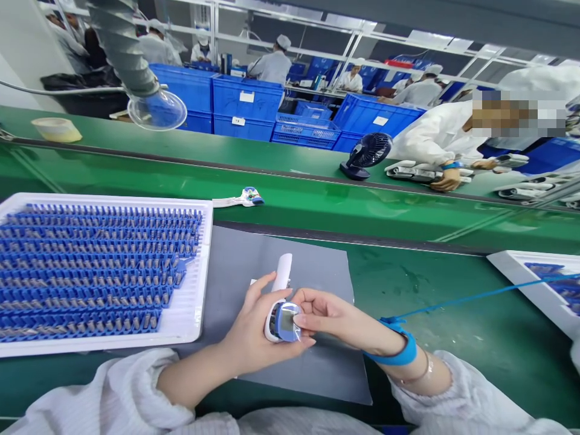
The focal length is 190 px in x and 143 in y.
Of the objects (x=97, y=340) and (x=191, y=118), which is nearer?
(x=97, y=340)

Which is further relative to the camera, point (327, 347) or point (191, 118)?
point (191, 118)

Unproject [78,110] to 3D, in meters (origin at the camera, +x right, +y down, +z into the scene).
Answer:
(-1.821, -1.244, 1.316)

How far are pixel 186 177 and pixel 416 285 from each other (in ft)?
3.03

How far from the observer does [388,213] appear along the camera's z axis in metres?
1.44

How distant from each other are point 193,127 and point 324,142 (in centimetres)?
125.8

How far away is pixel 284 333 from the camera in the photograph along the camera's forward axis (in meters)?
0.20

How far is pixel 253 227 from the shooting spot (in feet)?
1.49

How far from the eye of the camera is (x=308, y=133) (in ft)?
6.08

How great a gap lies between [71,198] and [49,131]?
51.2 centimetres

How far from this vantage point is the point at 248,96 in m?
1.46

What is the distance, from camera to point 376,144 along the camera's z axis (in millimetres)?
712

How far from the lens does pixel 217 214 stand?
46.7 cm

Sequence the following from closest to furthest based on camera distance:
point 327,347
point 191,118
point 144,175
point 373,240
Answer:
point 327,347 → point 373,240 → point 144,175 → point 191,118

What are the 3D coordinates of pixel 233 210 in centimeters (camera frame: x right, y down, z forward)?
(-15.9, -2.6, 49.4)

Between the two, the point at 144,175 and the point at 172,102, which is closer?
the point at 172,102

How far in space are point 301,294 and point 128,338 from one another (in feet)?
0.75

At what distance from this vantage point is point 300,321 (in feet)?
0.70

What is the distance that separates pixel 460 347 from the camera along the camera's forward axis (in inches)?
15.28

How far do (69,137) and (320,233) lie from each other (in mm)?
941

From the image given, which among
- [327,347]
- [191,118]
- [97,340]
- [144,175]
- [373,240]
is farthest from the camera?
[191,118]

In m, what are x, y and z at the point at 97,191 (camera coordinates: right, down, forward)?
(-0.879, -0.160, 0.707)

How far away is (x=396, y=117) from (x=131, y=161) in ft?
6.71
